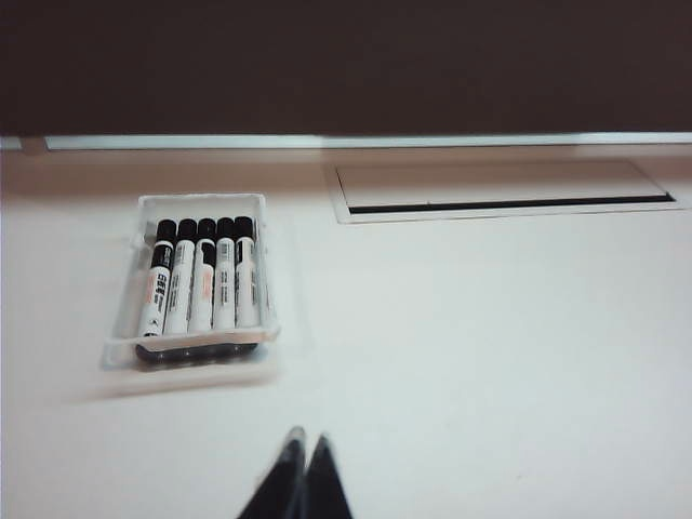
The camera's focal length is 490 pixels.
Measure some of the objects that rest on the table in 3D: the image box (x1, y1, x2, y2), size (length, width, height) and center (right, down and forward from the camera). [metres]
- clear plastic tray: [105, 194, 279, 365]; [0.182, 0.111, 0.034]; [-0.112, 0.005, 0.378] m

